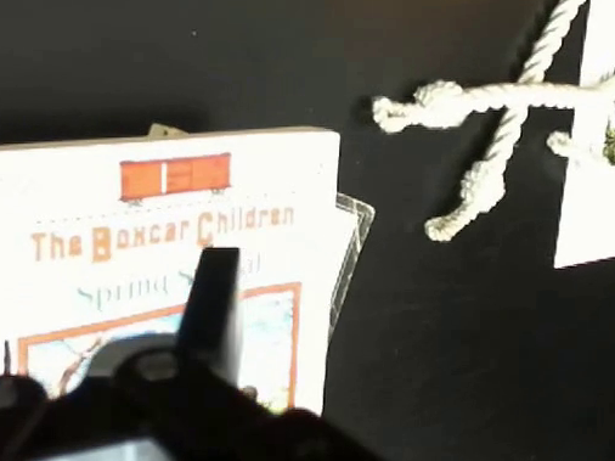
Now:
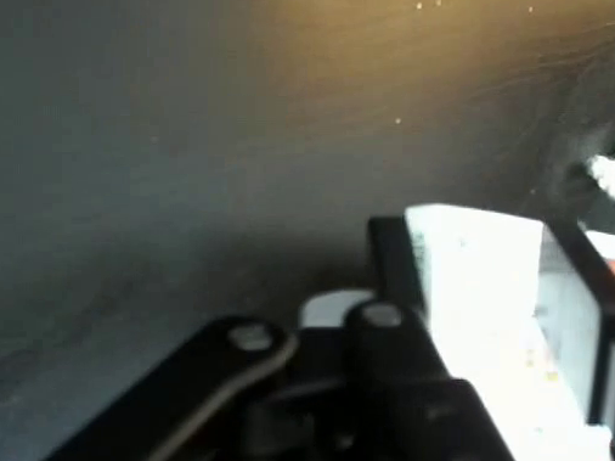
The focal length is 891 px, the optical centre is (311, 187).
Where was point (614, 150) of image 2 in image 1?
[409, 95]
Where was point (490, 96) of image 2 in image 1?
[292, 30]
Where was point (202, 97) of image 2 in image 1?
out of view
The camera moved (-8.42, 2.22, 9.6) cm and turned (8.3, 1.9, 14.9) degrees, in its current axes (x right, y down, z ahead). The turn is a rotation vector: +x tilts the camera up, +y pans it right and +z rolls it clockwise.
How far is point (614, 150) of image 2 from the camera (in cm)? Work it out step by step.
Match in image 1: (409, 95)
Lens distortion: small
With the camera's turn undone = (409, 95) rotated by (-8.3, -1.9, -14.9) degrees = (369, 205)
Shift in x = 369 - 614 = -245 px
Pixels from centre = 369 - 311 = 58 px
Depth = (focal length * move right - pixels from centre * move ahead) / shift = (891 * (-8.42) - 58 * 9.6) / (-245) = (-7502.22 - 556.8) / (-245) = -8059.02 / (-245) = 32.9 cm
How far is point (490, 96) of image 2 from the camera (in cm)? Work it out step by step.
Match in image 1: (292, 30)
Lens distortion: small
With the camera's turn undone = (292, 30) rotated by (-8.3, -1.9, -14.9) degrees = (240, 173)
Shift in x = 240 - 490 = -250 px
Pixels from centre = 240 - 311 = -71 px
Depth = (focal length * move right - pixels from centre * move ahead) / shift = (891 * (-8.42) - (-71) * 9.6) / (-250) = (-7502.22 - (-681.6)) / (-250) = -6820.62 / (-250) = 27.3 cm
